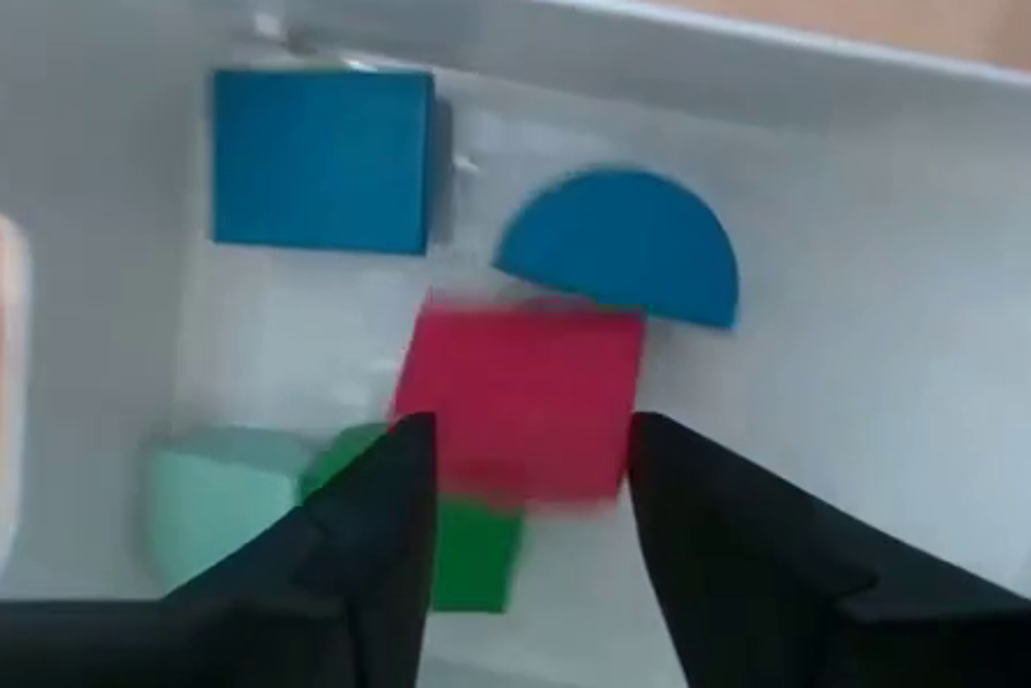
How wide should I open the fingers to get around the blue square block in mm? Tell me briefly. The physical width of the blue square block comes out to 38 mm.
